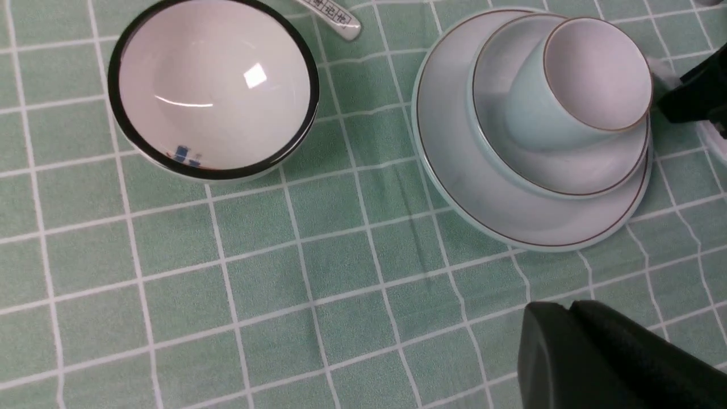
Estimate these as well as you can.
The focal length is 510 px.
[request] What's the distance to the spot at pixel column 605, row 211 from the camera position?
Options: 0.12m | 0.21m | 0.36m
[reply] 0.36m
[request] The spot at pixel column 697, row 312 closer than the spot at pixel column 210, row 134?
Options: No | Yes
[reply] No
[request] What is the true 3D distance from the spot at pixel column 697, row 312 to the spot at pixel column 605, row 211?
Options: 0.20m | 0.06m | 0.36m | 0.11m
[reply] 0.11m
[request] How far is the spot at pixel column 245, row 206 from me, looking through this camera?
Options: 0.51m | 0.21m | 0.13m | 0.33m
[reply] 0.33m
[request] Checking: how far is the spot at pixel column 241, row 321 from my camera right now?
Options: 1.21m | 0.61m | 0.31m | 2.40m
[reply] 0.31m
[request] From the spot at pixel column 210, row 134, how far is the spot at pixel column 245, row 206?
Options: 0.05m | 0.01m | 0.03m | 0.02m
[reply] 0.05m
